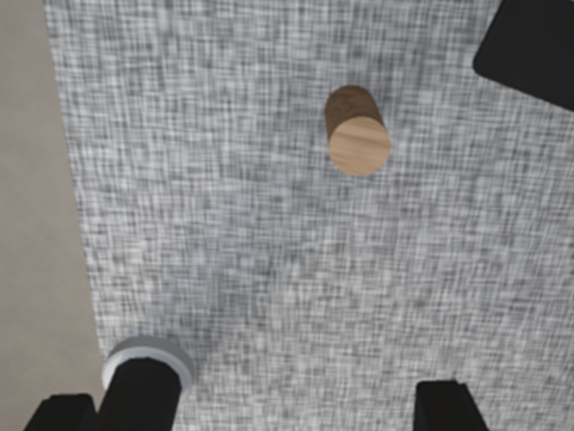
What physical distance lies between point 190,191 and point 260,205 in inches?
2.41

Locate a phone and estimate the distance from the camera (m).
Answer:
(571, 56), 0.433 m

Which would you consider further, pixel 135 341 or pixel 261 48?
pixel 135 341

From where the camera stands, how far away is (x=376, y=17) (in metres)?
0.432

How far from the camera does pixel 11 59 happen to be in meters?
1.138

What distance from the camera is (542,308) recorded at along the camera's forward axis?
1.802 feet

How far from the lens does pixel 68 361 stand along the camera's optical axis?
4.869 feet

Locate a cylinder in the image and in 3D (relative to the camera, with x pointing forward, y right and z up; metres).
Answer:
[355,131], at (0.386, 0.046, 0.056)

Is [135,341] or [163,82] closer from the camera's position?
[163,82]

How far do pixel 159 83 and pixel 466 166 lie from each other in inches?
10.20

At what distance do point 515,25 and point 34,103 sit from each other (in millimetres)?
1011

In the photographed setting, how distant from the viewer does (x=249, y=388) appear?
602mm

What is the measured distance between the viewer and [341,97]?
431 mm

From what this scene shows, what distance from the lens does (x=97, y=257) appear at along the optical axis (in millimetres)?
532

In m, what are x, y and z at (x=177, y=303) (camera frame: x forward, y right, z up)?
(0.554, -0.105, -0.085)

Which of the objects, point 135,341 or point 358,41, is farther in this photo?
point 135,341

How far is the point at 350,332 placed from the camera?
22.30 inches

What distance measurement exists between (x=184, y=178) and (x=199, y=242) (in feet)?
0.204

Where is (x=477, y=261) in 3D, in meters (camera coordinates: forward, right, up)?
(0.527, 0.176, -0.043)
